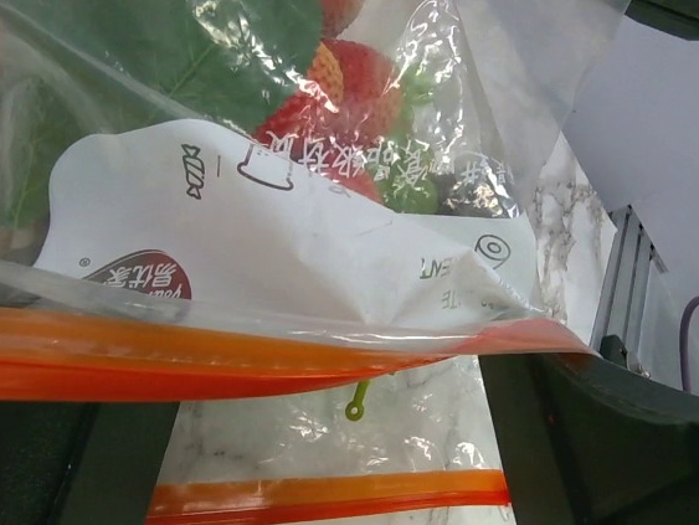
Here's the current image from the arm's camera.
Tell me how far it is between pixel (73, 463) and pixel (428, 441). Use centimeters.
approx 16.1 cm

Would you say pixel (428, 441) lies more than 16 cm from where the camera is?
yes

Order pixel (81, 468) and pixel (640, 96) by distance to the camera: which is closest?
That would be pixel (81, 468).

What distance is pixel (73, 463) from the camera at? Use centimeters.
About 8.7 cm.

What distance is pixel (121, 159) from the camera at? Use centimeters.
The camera is 9.4 cm from pixel (121, 159).

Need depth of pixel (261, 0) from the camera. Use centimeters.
It's 12.6 cm away.

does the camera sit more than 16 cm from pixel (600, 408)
no

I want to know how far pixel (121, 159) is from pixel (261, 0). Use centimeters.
About 6.3 cm apart.

